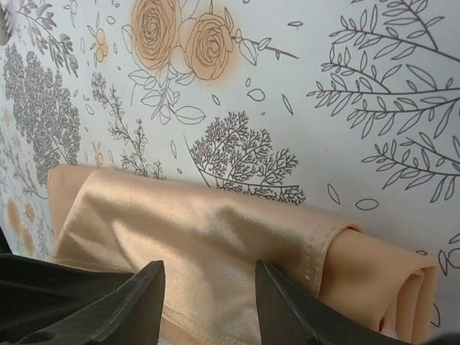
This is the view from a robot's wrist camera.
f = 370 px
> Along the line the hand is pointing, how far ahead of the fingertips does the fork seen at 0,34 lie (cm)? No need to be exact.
About 25 cm
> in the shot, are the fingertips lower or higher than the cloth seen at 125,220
Lower
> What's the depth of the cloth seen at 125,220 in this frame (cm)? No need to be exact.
About 21 cm
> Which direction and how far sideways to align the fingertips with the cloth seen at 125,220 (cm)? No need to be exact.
Left 5 cm
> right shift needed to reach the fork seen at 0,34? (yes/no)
No
